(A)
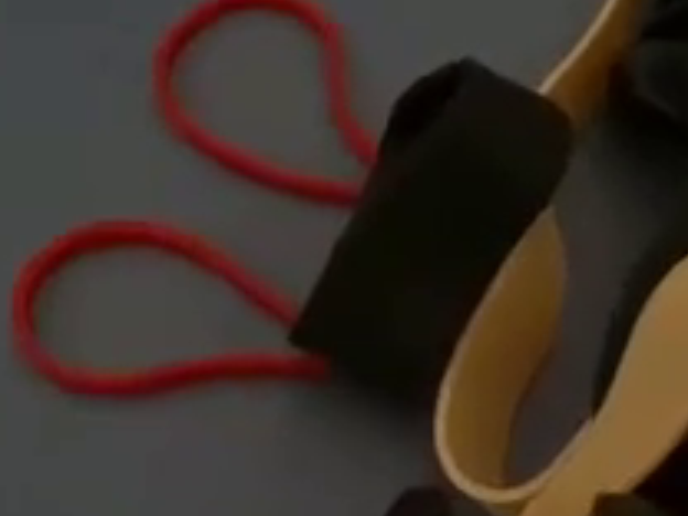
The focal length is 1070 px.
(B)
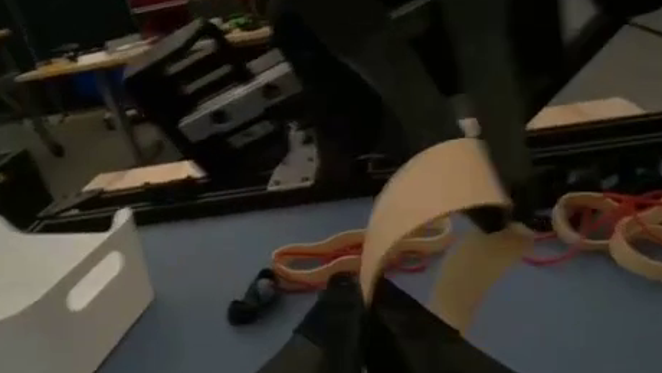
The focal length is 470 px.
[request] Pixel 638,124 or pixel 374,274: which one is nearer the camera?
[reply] Pixel 374,274 sits closer.
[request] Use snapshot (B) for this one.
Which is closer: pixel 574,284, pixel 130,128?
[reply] Pixel 574,284.
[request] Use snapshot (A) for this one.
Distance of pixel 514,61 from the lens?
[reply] The camera is 7.5 inches from pixel 514,61.
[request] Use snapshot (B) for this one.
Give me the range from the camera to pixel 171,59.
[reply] Depth: 5.8 inches.
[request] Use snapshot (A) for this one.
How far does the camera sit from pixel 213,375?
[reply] The depth is 6.3 inches.
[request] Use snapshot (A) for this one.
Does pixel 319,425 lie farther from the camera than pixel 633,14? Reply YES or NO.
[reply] NO
